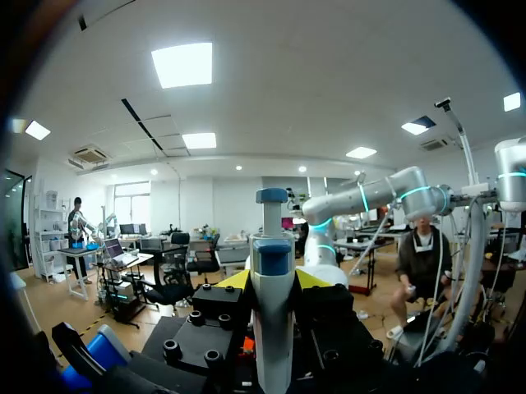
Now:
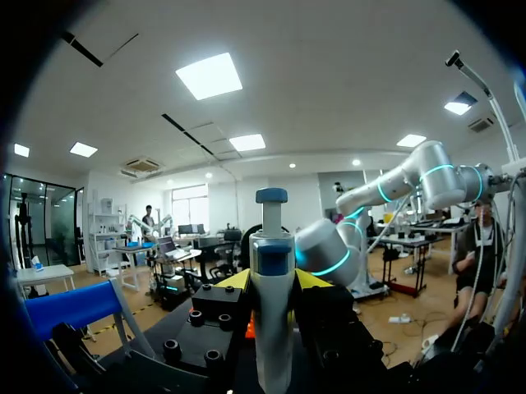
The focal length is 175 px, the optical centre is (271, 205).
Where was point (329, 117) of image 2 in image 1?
[287, 124]
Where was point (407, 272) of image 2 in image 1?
[354, 274]
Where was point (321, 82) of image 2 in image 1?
[290, 89]
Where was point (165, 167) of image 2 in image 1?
[112, 159]
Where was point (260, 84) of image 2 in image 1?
[230, 82]
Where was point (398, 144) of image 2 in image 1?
[347, 154]
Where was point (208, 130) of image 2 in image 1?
[162, 122]
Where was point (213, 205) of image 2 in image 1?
[155, 204]
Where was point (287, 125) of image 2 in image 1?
[243, 127]
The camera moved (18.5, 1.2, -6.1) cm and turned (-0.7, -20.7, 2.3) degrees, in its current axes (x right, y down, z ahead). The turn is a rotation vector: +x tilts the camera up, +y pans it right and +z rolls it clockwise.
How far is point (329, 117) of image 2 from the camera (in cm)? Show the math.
Same point in image 1: (287, 124)
Lens distortion: too large to triangulate
Estimated depth ≈ 246.5 cm
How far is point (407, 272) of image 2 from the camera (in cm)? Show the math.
Same point in image 1: (354, 274)
Lens distortion: too large to triangulate
Estimated depth ≈ 223.6 cm
